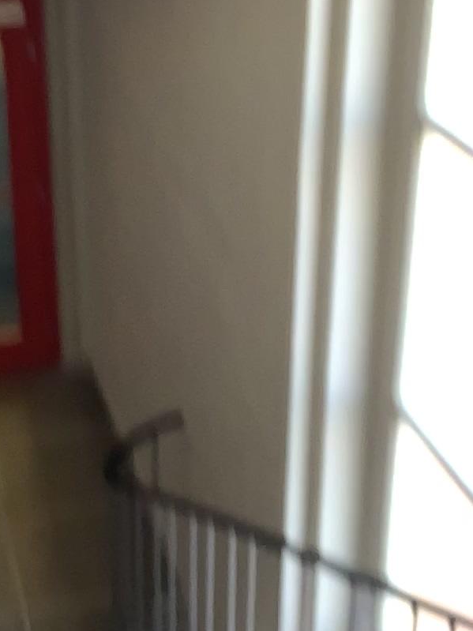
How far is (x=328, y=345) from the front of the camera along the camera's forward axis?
3.64 m

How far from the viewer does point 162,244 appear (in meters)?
4.92

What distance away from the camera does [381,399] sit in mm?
3653

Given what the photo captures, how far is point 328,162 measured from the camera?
3.45m

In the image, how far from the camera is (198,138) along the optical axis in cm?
435

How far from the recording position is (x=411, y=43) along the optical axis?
3.23m
